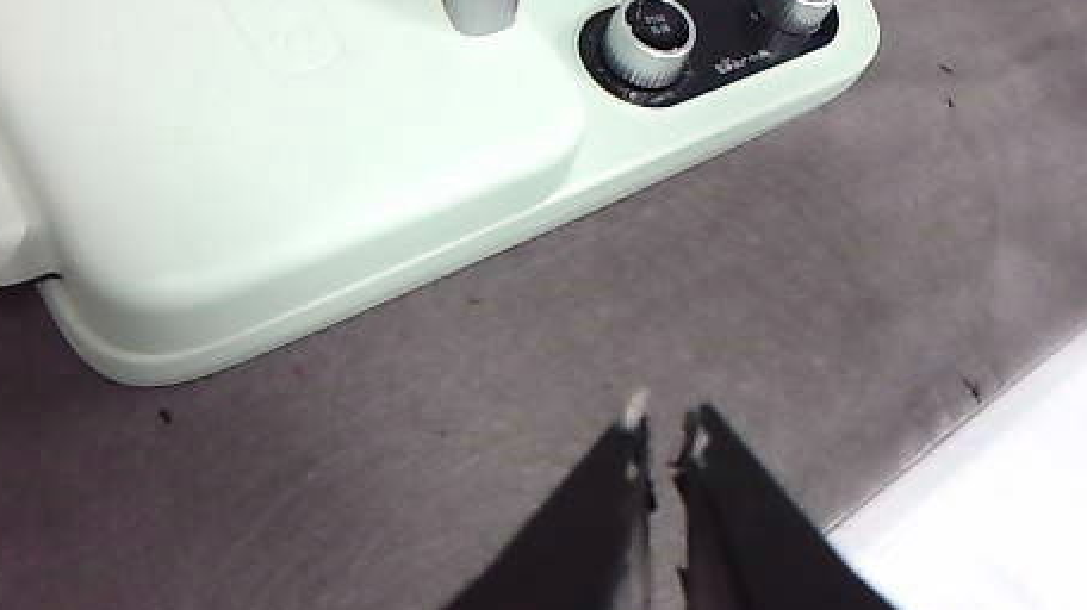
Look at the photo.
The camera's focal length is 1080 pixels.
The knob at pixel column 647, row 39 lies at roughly 41 cm from the camera.
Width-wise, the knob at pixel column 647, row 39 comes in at 3 cm.
